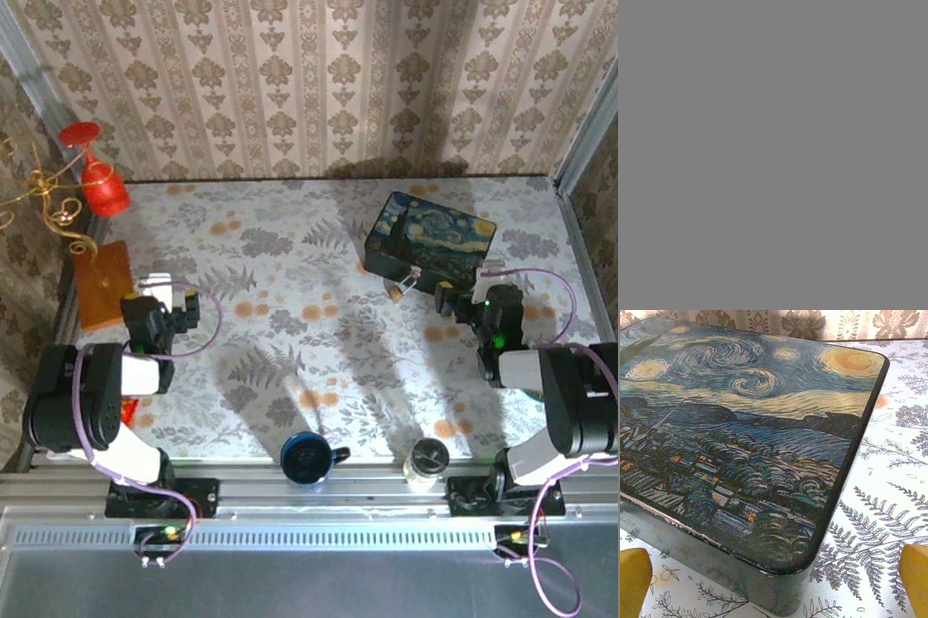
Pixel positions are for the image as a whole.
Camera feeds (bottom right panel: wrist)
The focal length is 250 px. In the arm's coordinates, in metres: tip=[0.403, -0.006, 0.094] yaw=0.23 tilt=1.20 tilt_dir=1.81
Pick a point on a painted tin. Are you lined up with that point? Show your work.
Painted tin: at (725, 419)
Spot straight below the gripper: (775, 559)
Offset right in the image ≈ -0.026 m
Offset up in the image ≈ 0.077 m
Image right, in the arm's axes = (cos(yaw), sin(yaw)) = (cos(0.23), sin(0.23)) = (0.974, 0.228)
Image up, in the arm's axes = (-sin(yaw), cos(yaw)) = (-0.228, 0.974)
Move = offset right × image right + offset up × image up = -0.026 × (0.974, 0.228) + 0.077 × (-0.228, 0.974) = (-0.043, 0.069) m
New position = tip + move = (0.403, -0.006) + (-0.043, 0.069) = (0.360, 0.063) m
Length of the move = √((-0.043)² + 0.069²) = 0.081 m
Lined up (within 0.02 m)? 0.081 ≥ 0.02, so no
